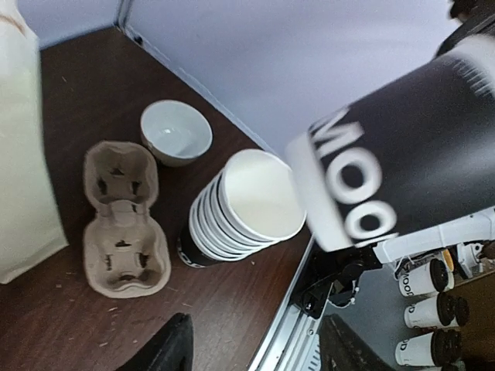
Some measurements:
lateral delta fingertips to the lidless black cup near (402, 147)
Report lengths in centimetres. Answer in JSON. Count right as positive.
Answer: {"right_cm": 5}
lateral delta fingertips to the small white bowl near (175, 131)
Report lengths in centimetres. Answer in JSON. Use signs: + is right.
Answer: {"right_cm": -14}
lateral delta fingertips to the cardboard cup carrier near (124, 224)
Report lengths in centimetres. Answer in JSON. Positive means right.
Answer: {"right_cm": -17}
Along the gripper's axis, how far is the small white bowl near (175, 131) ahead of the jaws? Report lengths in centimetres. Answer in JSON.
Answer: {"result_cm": 37}
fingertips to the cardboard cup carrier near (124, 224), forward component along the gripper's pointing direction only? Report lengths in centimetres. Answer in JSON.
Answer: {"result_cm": 19}
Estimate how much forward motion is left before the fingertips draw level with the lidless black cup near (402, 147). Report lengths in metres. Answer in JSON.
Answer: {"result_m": 0.02}
